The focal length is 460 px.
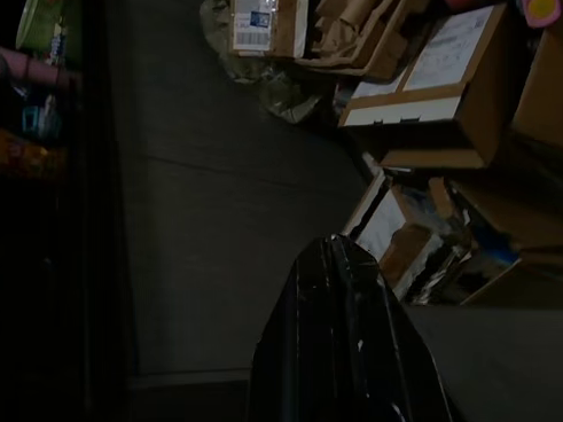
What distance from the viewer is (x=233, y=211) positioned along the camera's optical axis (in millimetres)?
853

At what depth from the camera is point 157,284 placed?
2.161 ft

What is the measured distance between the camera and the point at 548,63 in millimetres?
611

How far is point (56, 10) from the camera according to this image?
1.460 metres

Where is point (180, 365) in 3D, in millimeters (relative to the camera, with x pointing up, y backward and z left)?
(-194, -588, 127)

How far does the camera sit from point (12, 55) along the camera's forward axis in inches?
49.51

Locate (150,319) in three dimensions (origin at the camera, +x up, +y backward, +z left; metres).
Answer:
(-0.143, -0.615, 0.172)

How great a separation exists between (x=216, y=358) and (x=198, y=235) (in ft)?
0.732

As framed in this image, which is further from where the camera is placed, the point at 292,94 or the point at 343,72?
the point at 292,94

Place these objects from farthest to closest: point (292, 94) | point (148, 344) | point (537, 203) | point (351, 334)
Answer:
point (292, 94)
point (537, 203)
point (148, 344)
point (351, 334)

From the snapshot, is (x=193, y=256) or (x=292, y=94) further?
(x=292, y=94)

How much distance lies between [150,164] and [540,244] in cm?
66.6

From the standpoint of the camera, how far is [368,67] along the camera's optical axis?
69.5 centimetres

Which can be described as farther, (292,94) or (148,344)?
(292,94)

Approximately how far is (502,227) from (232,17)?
66.4 cm

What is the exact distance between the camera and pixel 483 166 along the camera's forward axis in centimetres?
63.1

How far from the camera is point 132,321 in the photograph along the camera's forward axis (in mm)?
600

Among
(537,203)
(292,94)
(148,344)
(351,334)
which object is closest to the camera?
(351,334)

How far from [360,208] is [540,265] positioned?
1.007 feet

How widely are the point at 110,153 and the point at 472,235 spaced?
2.028 feet

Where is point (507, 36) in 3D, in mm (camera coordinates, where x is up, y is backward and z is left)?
(249, -633, -322)

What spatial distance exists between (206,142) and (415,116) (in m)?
0.475

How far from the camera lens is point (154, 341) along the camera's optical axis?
59.5 cm
